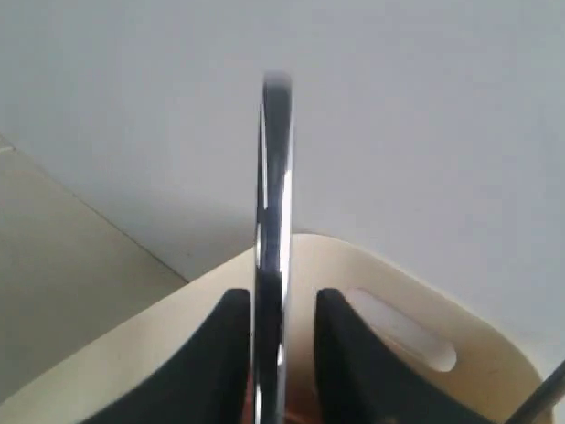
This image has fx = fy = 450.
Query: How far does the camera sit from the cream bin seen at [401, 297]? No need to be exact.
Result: Somewhere near 11 inches.
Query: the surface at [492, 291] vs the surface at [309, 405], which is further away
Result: It's the surface at [309, 405].
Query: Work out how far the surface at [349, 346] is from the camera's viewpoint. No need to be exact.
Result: Looks like 3 inches.
